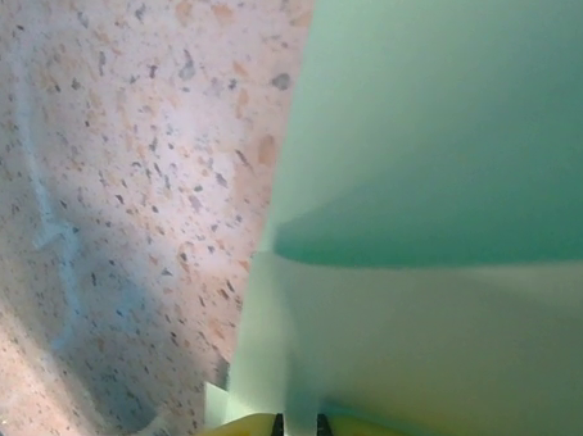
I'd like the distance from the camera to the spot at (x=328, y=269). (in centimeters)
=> 7.8 centimeters.
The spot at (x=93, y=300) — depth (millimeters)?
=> 144 millimeters.
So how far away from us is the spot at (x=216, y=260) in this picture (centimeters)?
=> 9.8 centimeters.
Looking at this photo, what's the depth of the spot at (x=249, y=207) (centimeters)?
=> 8.7 centimeters.
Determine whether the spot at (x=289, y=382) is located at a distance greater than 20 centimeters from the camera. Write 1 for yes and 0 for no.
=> 0
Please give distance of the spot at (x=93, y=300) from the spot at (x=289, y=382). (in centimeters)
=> 7.7 centimeters.
